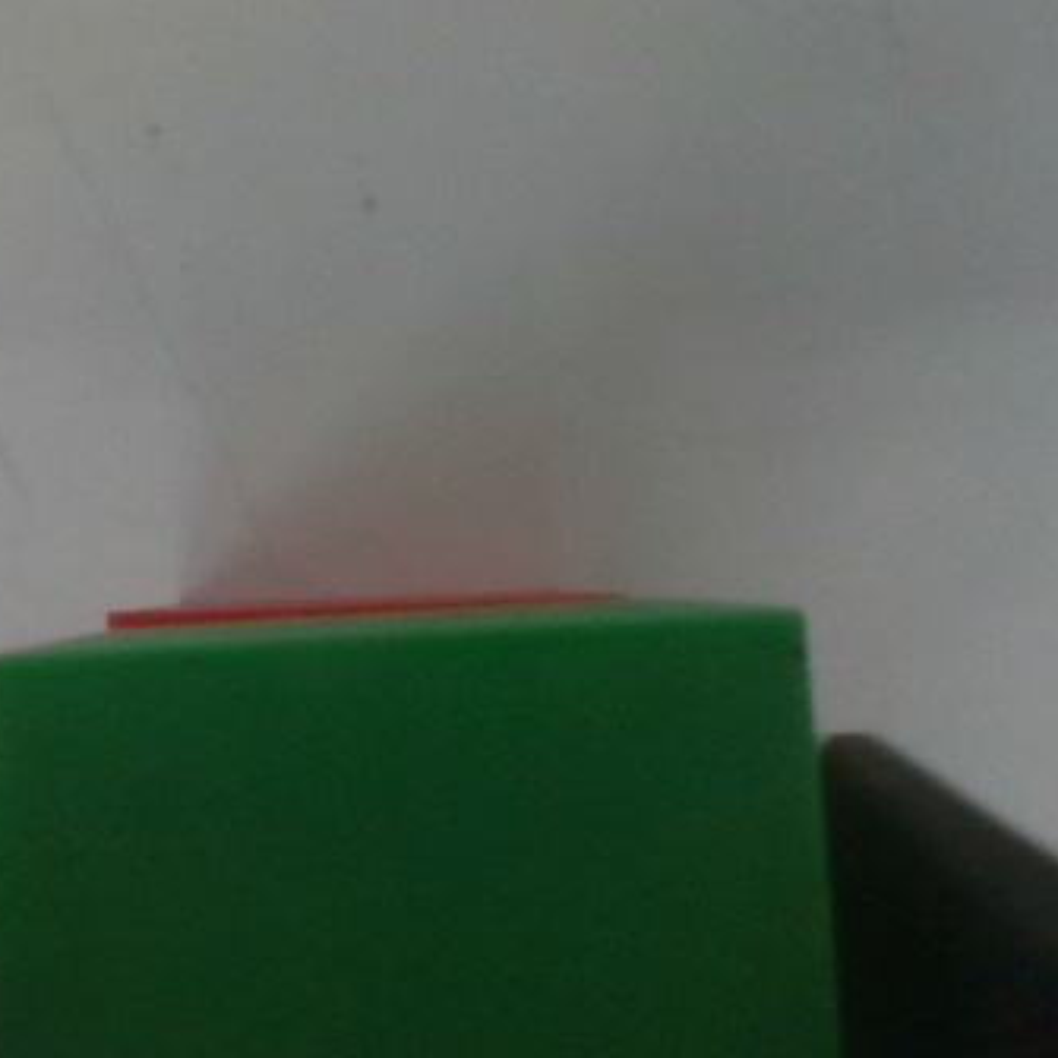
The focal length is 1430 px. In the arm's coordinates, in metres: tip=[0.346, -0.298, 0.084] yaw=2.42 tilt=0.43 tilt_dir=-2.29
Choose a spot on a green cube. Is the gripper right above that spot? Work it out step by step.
Green cube: pixel (399, 835)
Going straight down, the gripper lands at: (417, 840)
Error right in the image ≈ -0.002 m
Error up in the image ≈ 0.008 m
Image right, in the arm's axes = (cos(yaw), sin(yaw)) = (cos(2.42), sin(2.42)) = (-0.751, 0.661)
Image up, in the arm's axes = (-sin(yaw), cos(yaw)) = (-0.661, -0.751)
Move = error right · image right + error up · image up = -0.002 · (-0.751, 0.661) + 0.008 · (-0.661, -0.751) = (-0.004, -0.007) m
Goal = tip + move = (0.346, -0.298) + (-0.004, -0.007) = (0.342, -0.305) m
Distance to move = √((-0.004)² + (-0.007)²) = 0.008 m
Lined up (within 0.02 m)? 0.008 < 0.02, so yes
